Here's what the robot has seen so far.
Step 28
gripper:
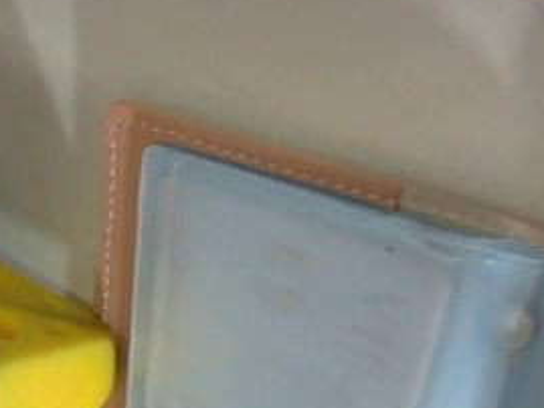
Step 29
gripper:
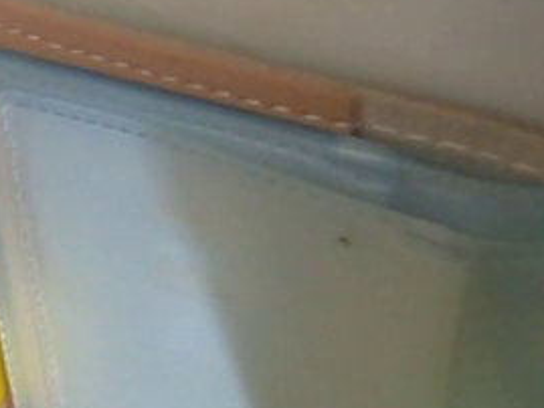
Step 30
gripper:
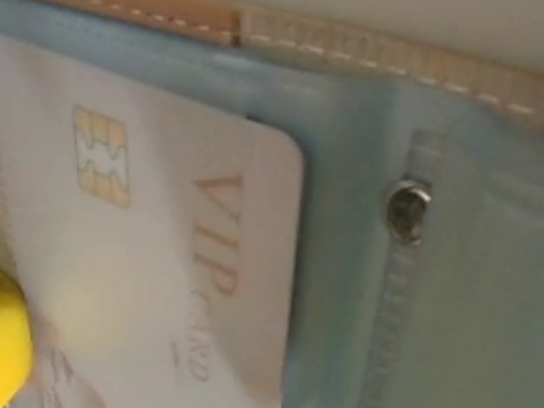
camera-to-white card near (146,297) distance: 10 cm
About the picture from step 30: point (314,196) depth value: 8 cm
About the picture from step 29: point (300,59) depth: 7 cm
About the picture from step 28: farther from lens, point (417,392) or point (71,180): Point (71,180)
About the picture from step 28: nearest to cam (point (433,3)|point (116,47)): Point (433,3)
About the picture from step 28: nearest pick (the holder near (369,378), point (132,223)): The holder near (369,378)
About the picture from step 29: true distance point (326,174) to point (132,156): 2 cm
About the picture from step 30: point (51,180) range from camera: 10 cm
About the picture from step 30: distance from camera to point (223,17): 8 cm
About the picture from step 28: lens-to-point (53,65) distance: 16 cm
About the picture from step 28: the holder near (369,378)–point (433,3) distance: 6 cm
